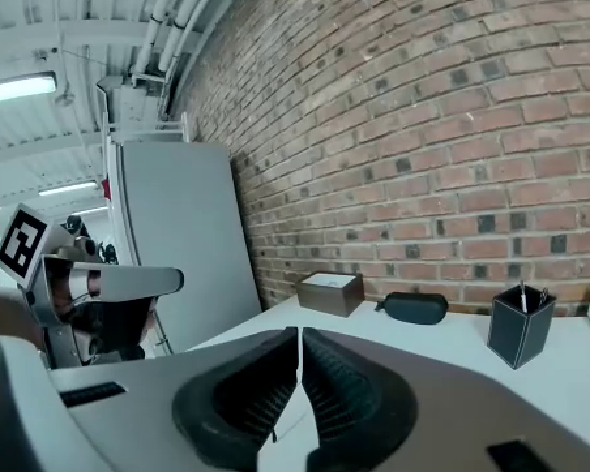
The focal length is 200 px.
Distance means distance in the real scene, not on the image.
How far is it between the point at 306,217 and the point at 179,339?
73.9 cm

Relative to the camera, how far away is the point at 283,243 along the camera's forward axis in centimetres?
87.4

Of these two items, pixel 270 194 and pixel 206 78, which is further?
pixel 206 78

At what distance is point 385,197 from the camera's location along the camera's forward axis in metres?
0.51

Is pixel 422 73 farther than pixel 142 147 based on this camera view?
No

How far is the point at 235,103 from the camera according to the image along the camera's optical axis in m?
0.91

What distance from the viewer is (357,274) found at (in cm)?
63.4

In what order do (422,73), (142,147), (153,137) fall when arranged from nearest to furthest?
(422,73)
(142,147)
(153,137)

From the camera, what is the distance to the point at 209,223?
2.776 ft

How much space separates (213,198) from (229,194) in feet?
0.28

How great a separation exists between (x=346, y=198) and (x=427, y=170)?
254mm

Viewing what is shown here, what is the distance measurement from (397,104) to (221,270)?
91.3 centimetres

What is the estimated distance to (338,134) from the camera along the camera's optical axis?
568 mm

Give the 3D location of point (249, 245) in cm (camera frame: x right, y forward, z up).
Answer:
(-25.2, 108.6, -5.5)

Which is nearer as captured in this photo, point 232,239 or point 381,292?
point 381,292

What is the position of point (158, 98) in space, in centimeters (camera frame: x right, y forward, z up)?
(-133.1, 145.1, 132.2)

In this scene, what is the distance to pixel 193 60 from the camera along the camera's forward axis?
1190 mm

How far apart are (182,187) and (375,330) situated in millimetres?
877

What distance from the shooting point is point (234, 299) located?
91.1cm

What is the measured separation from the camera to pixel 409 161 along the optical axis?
1.459ft

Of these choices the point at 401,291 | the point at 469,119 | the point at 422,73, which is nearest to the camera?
the point at 469,119

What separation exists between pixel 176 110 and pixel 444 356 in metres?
2.53

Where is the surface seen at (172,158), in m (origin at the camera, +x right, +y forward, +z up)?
(-0.522, 0.732, 0.328)
